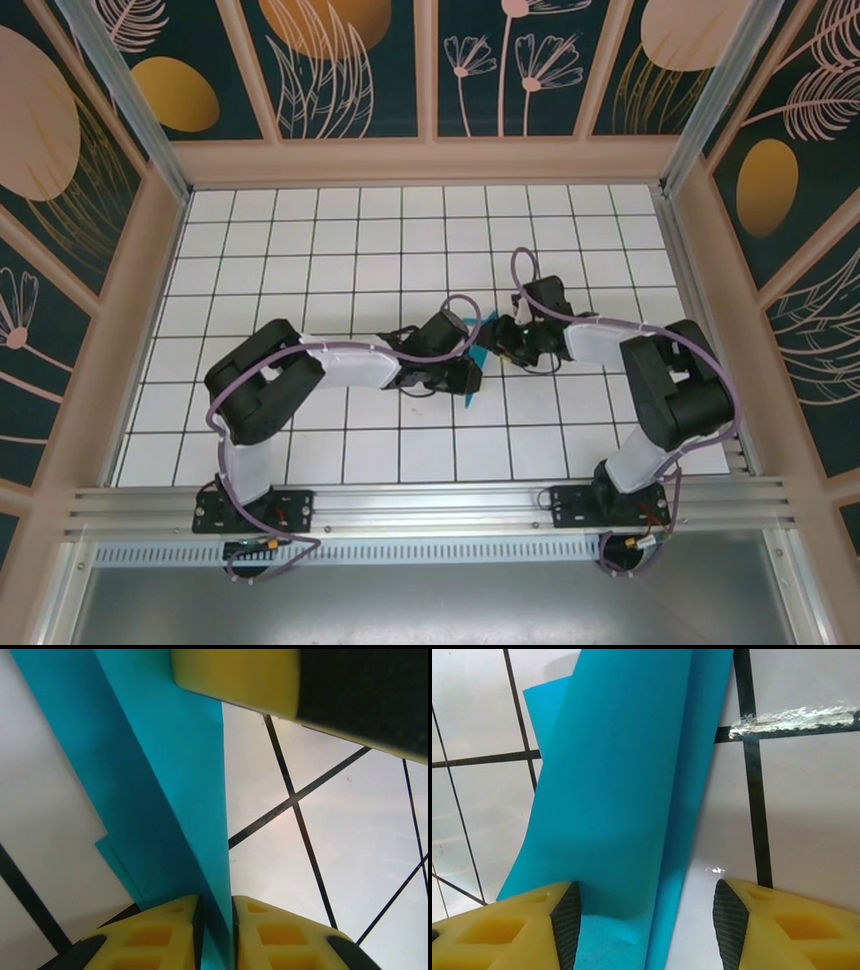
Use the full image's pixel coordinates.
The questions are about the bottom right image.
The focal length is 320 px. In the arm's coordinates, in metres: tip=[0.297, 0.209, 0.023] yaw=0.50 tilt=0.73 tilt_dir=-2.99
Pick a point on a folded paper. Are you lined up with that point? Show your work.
Folded paper: at (626, 765)
Going straight down, the gripper lands at: (648, 896)
Error right in the picture ≈ 0.000 m
Error up in the picture ≈ 0.039 m
Picture right, in the arm's axes = (cos(yaw), sin(yaw)) = (cos(0.50), sin(0.50)) = (0.878, 0.479)
Picture up, in the arm's axes = (-sin(yaw), cos(yaw)) = (-0.479, 0.878)
Move = error right * picture right + error up * picture up = 0.000 * (0.878, 0.479) + 0.039 * (-0.479, 0.878) = (-0.019, 0.034) m
New position = tip + move = (0.297, 0.209) + (-0.019, 0.034) = (0.278, 0.243) m
Distance to move = sqrt((-0.019)^2 + 0.034^2) = 0.039 m
Lined up (within 0.02 m)? 0.039 >= 0.02, so no
